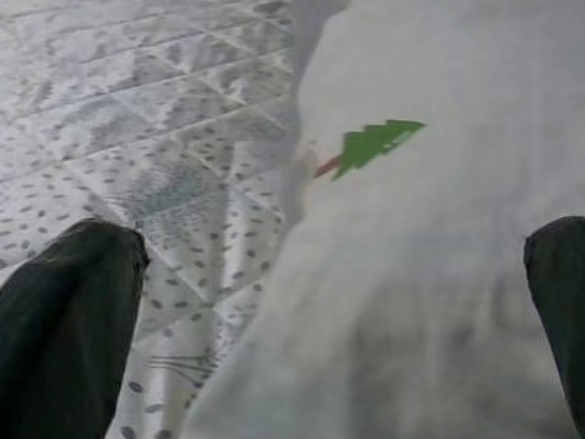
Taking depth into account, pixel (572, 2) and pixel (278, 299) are 9.4 inches apart.
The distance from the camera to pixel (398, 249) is 9.2 inches.
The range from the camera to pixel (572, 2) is 13.0 inches.
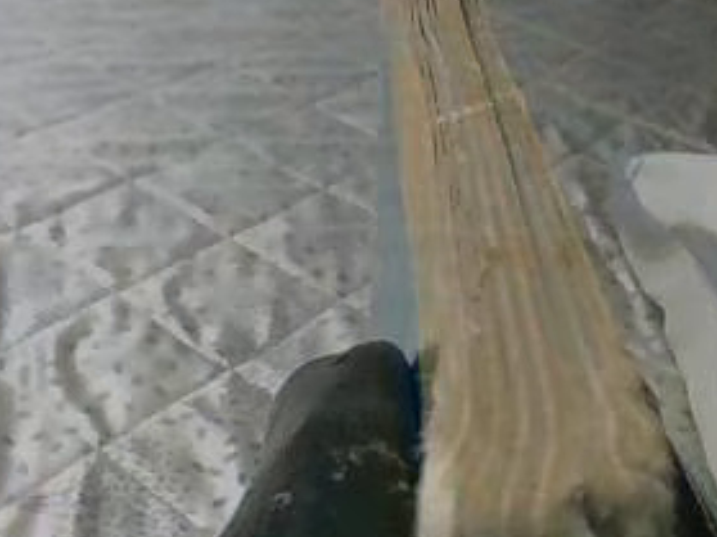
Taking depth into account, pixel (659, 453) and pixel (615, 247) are 27.3 inches apart.
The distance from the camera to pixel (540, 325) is 2.8 inches.
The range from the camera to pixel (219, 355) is 24.2 inches.
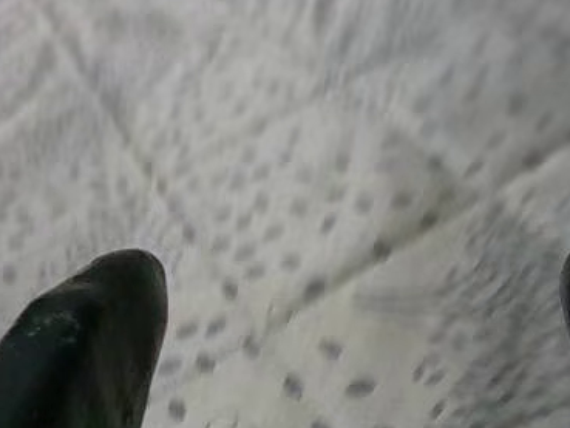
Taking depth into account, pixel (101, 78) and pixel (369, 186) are 7.8 inches apart.
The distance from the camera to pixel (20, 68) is 16.2 inches.
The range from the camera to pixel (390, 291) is 8.3 inches.
